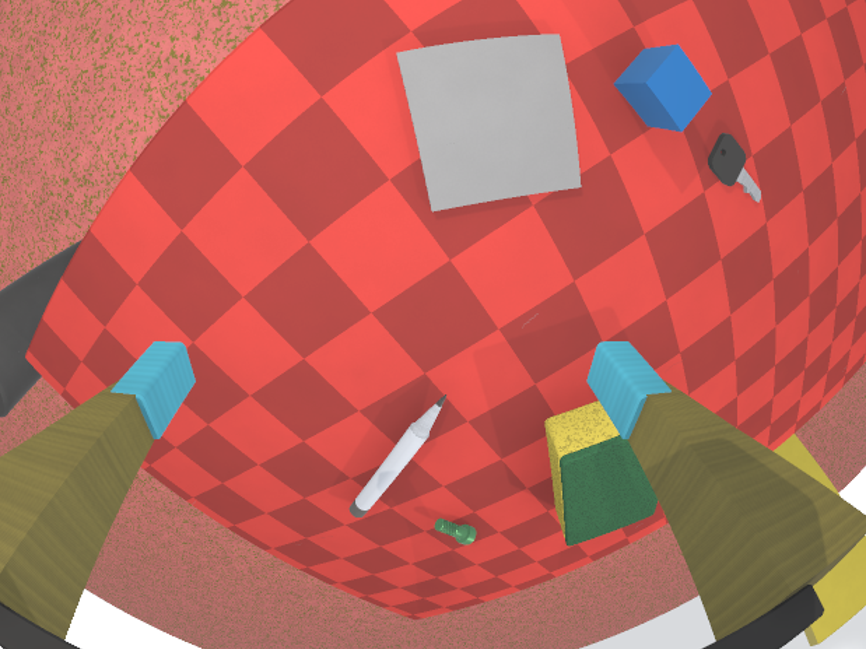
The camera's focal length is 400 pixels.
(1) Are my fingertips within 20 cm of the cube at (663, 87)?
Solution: yes
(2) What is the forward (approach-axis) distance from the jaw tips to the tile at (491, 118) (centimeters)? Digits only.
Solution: 9
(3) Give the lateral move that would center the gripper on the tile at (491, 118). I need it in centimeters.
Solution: right 4
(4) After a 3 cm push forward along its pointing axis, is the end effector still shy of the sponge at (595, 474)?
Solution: yes
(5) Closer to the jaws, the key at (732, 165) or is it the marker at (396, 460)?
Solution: marker
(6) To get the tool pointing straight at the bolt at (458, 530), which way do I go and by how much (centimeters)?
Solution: right 5 / down 21
